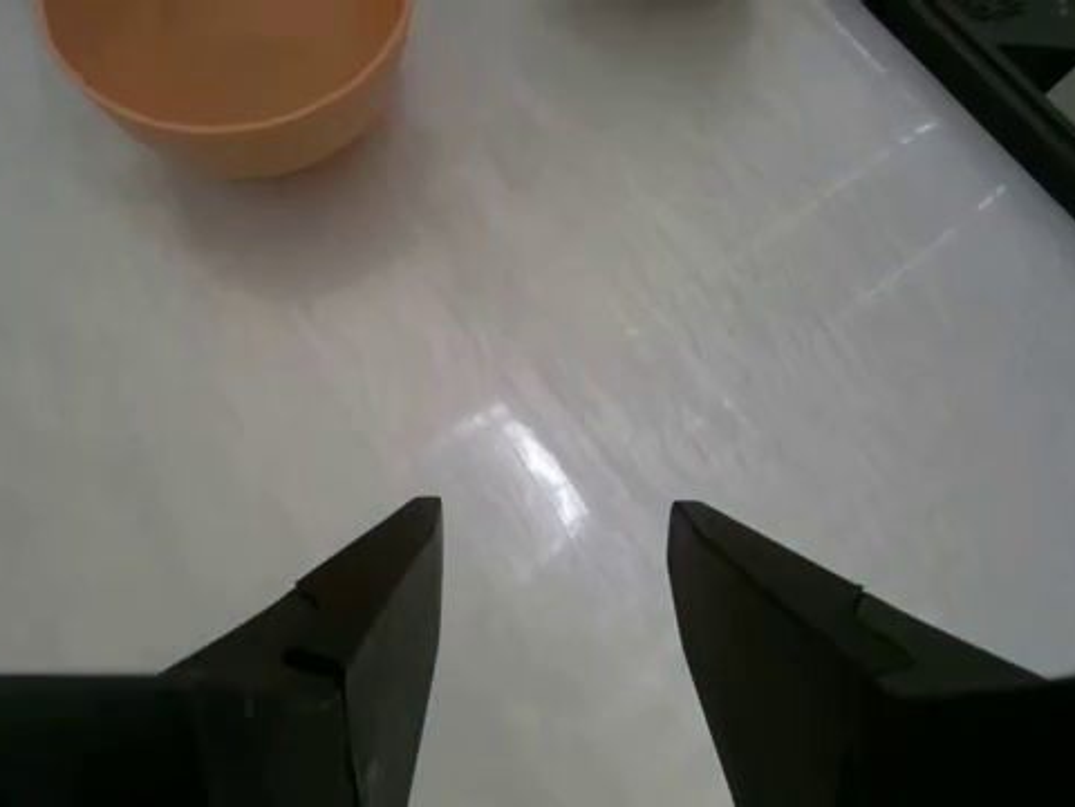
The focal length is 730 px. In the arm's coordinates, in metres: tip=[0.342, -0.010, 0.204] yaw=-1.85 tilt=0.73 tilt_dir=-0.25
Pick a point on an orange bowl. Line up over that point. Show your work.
Orange bowl: pixel (245, 81)
Where the gripper would land: (528, 631)
Offset right in the image ≈ -0.127 m
Offset up in the image ≈ 0.241 m
Image right, in the arm's axes = (cos(yaw), sin(yaw)) = (cos(-1.85), sin(-1.85)) = (-0.276, -0.961)
Image up, in the arm's axes = (-sin(yaw), cos(yaw)) = (0.961, -0.276)
Move = offset right × image right + offset up × image up = -0.127 × (-0.276, -0.961) + 0.241 × (0.961, -0.276) = (0.267, 0.056) m
New position = tip + move = (0.342, -0.010) + (0.267, 0.056) = (0.609, 0.046) m
Distance to move = √(0.267² + 0.056²) = 0.273 m
Lined up before the move (within 0.02 m)? 0.273 ≥ 0.02, so no
